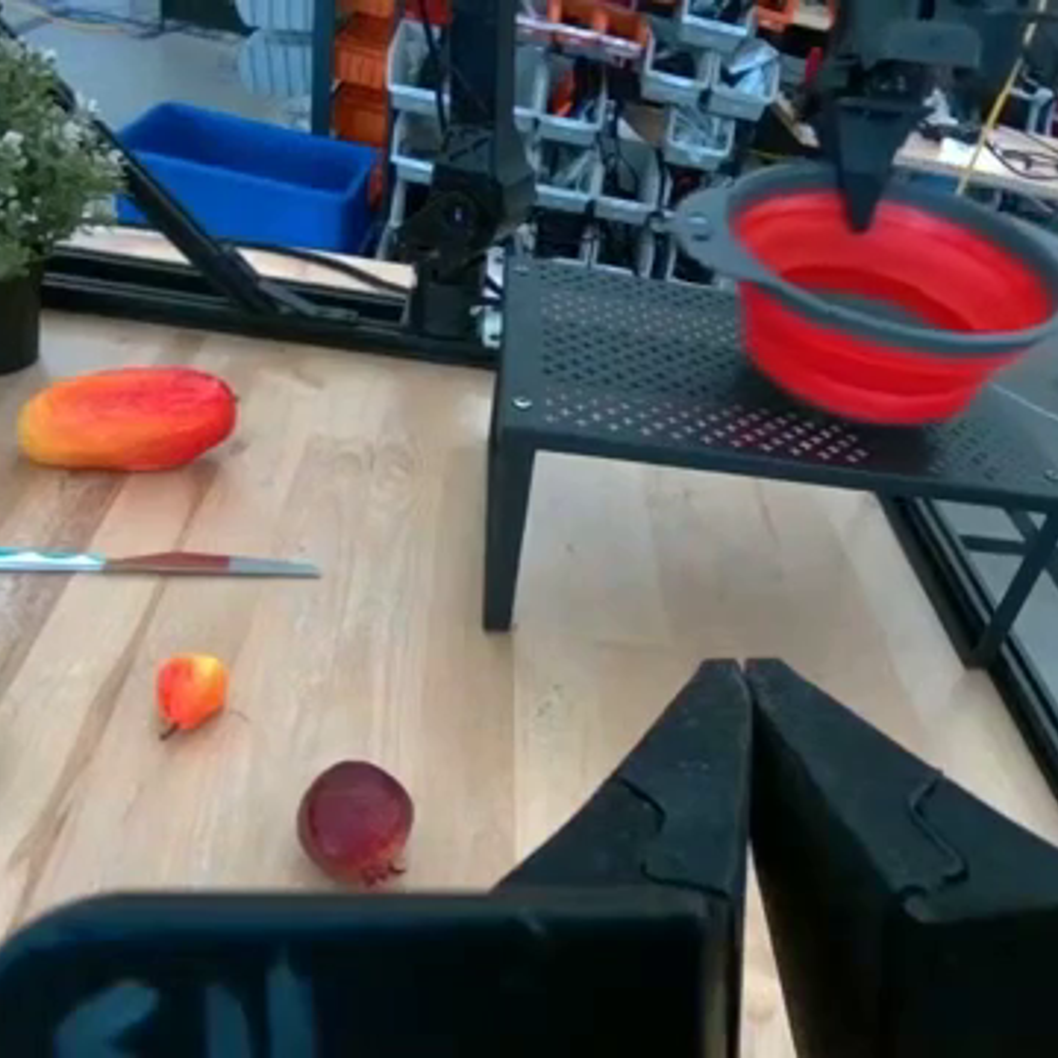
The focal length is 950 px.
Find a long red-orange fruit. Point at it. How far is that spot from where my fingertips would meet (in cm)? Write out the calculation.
Where the fingertips would meet: at (736, 694), depth: about 10.9 cm
Long red-orange fruit: at (133, 415), depth: about 55.2 cm
Forward = object depth - fingertip depth = 55.2 - 10.9 = 44.3 cm
Right of the fingertips: about -30.9 cm
Down from the fingertips: about -8.7 cm
Straight-line distance = sqrt(forward^2 + right^2 + down^2) = sqrt(44.3^2 + (-30.9)^2 + (-8.7)^2) = 54.7 cm
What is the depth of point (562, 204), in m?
2.195
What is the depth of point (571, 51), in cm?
208.5
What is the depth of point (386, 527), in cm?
58.7
